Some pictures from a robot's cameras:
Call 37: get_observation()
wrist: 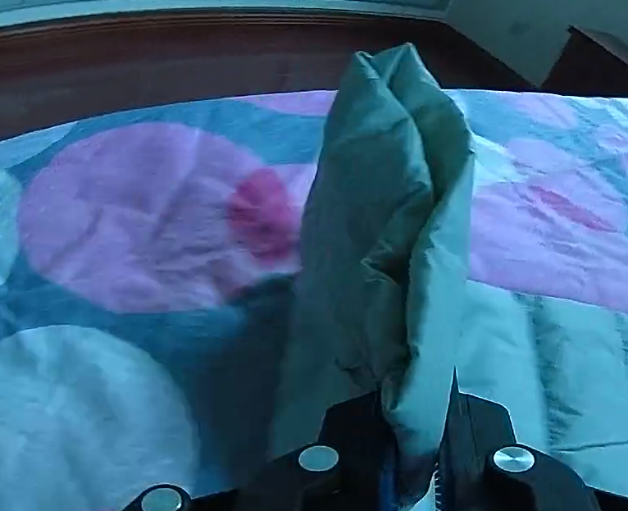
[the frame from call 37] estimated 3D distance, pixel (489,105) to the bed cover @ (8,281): 39 cm
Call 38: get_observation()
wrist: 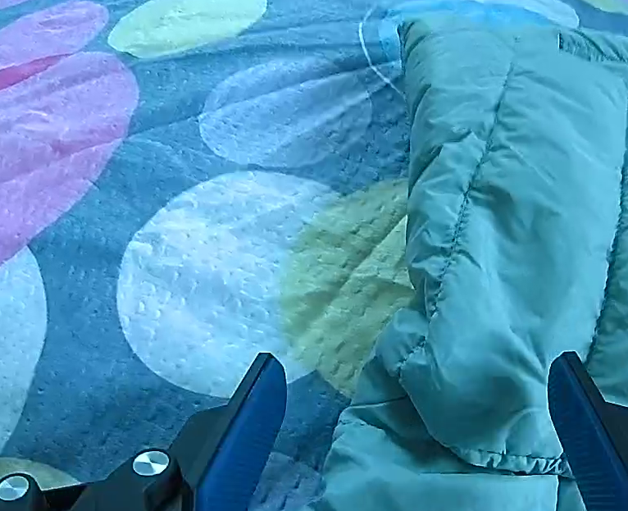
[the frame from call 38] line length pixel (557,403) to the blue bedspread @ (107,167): 19 cm
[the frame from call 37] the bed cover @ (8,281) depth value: 19 cm
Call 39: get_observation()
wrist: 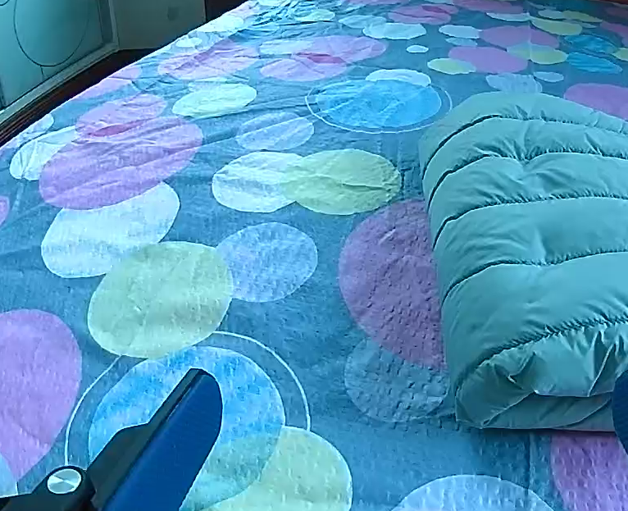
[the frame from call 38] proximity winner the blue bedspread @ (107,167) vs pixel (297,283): pixel (297,283)
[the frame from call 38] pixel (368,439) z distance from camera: 12 cm
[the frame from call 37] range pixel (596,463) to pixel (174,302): 19 cm
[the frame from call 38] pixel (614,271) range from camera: 14 cm
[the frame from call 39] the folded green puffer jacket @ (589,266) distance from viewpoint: 22 cm
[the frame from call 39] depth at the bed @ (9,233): 40 cm
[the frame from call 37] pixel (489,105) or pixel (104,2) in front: pixel (489,105)
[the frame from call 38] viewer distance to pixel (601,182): 15 cm
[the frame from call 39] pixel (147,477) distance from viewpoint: 8 cm
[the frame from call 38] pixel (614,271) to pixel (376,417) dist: 9 cm
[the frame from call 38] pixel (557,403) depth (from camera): 10 cm
